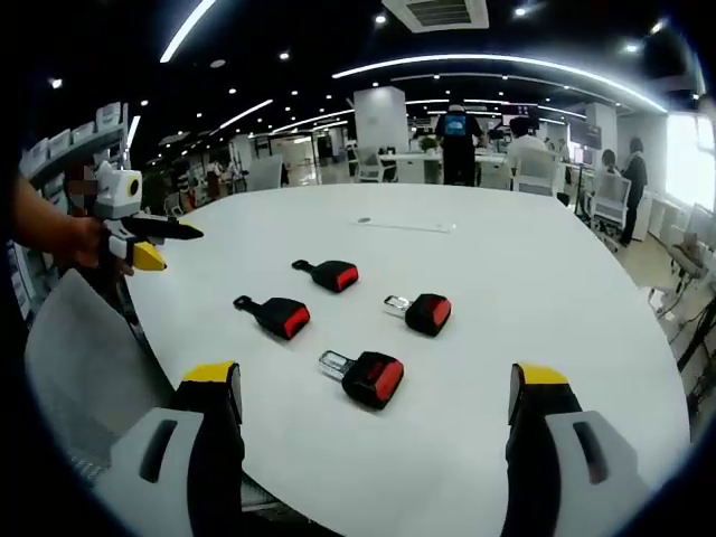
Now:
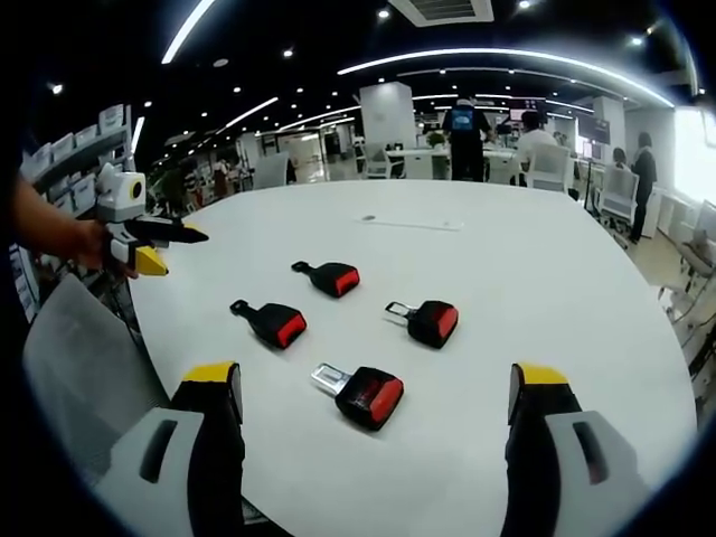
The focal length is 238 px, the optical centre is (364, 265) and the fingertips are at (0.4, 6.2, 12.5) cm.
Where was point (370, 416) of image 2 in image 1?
[375, 395]
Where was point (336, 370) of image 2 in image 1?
[340, 357]
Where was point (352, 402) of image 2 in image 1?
[358, 383]
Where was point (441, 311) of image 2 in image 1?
[435, 302]
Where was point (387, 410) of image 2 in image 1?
[390, 389]
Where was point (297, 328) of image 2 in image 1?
[301, 320]
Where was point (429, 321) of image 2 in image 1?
[425, 311]
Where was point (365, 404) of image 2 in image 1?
[370, 384]
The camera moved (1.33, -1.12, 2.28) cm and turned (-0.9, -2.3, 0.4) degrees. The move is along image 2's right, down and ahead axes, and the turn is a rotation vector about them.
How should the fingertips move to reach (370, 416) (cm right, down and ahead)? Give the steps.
Same point in image 1: (375, 395)
Lens distortion: too large to triangulate
Depth ≈ 16.7 cm
Right of the camera ≈ 0.5 cm
Down from the camera ≈ 12.4 cm
Offset = (right, down, depth) - fingertips = (0.5, 12.4, 16.7) - (0.4, 6.2, 12.5) = (0.1, 6.2, 4.2) cm
Between the fingers? no
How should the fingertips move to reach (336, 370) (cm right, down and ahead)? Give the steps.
Same point in image 1: (340, 357)
Lens distortion: too large to triangulate
Depth ≈ 22.5 cm
Right of the camera ≈ -2.9 cm
Down from the camera ≈ 10.8 cm
Offset = (right, down, depth) - fingertips = (-2.9, 10.8, 22.5) - (0.4, 6.2, 12.5) = (-3.3, 4.6, 10.0) cm
Between the fingers? no
